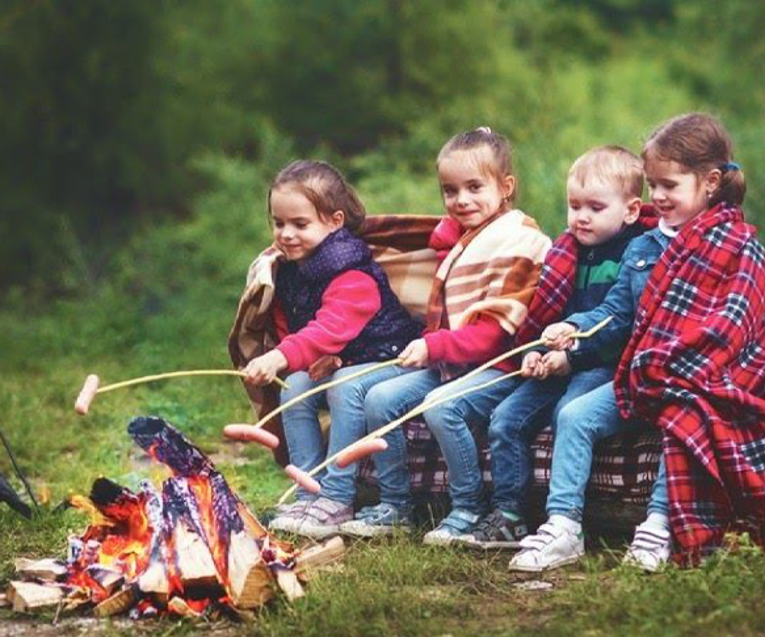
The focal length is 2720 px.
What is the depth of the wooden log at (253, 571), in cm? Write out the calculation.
Edges: (246, 532), (254, 608)
True size ≈ 23.3 cm
Size in pixels = sqrt((254 - 246)^2 + (608 - 532)^2) = 76 px
Distance from the camera = focal length * true size / size in pixels = 2720 * 23.3 / 76 = 833.9 cm
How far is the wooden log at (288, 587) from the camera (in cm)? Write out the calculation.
Edges: (279, 569), (294, 600)
True size ≈ 10.5 cm
Size in pixels = sqrt((294 - 279)^2 + (600 - 569)^2) = 34 px
Distance from the camera = focal length * true size / size in pixels = 2720 * 10.5 / 34 = 840.0 cm
